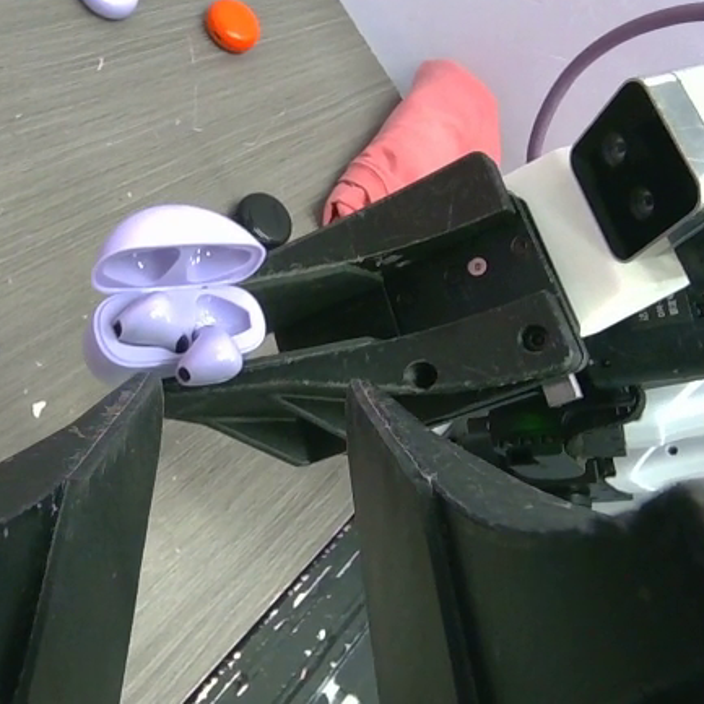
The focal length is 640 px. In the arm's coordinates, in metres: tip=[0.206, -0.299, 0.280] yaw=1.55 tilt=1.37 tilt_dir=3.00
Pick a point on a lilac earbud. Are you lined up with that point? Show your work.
Lilac earbud: at (212, 361)
Where the gripper would land if it went straight down: (186, 423)
Error right in the image ≈ -0.005 m (measured in the arm's xy plane; from this camera angle, the point appears right of the landing spot)
Error up in the image ≈ 0.009 m
Image right, in the arm's axes = (cos(yaw), sin(yaw)) = (cos(1.55), sin(1.55)) = (0.021, 1.000)
Image up, in the arm's axes = (-sin(yaw), cos(yaw)) = (-1.000, 0.021)
Move = error right × image right + error up × image up = -0.005 × (0.021, 1.000) + 0.009 × (-1.000, 0.021) = (-0.009, -0.005) m
New position = tip + move = (0.206, -0.299) + (-0.009, -0.005) = (0.197, -0.304) m
Length of the move = √((-0.009)² + (-0.005)²) = 0.010 m
Lined up (within 0.02 m)? 0.010 < 0.02, so yes
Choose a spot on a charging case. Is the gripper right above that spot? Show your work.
Charging case: at (186, 252)
Where the gripper would land if it went straight down: (186, 423)
Error right in the image ≈ -0.017 m
Error up in the image ≈ 0.035 m
Image right, in the arm's axes = (cos(yaw), sin(yaw)) = (cos(1.55), sin(1.55)) = (0.021, 1.000)
Image up, in the arm's axes = (-sin(yaw), cos(yaw)) = (-1.000, 0.021)
Move = error right × image right + error up × image up = -0.017 × (0.021, 1.000) + 0.035 × (-1.000, 0.021) = (-0.035, -0.016) m
New position = tip + move = (0.206, -0.299) + (-0.035, -0.016) = (0.171, -0.315) m
Length of the move = √((-0.035)² + (-0.016)²) = 0.038 m
Lined up (within 0.02 m)? 0.038 ≥ 0.02, so no
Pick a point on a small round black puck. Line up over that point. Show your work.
Small round black puck: at (262, 212)
Where the gripper would land if it went straight down: (186, 423)
Error right in the image ≈ 0.147 m
Error up in the image ≈ 0.245 m
Image right, in the arm's axes = (cos(yaw), sin(yaw)) = (cos(1.55), sin(1.55)) = (0.021, 1.000)
Image up, in the arm's axes = (-sin(yaw), cos(yaw)) = (-1.000, 0.021)
Move = error right × image right + error up × image up = 0.147 × (0.021, 1.000) + 0.245 × (-1.000, 0.021) = (-0.242, 0.152) m
New position = tip + move = (0.206, -0.299) + (-0.242, 0.152) = (-0.036, -0.147) m
Length of the move = √((-0.242)² + 0.152²) = 0.286 m
Already lined up (within 0.02 m)? 0.286 ≥ 0.02, so no
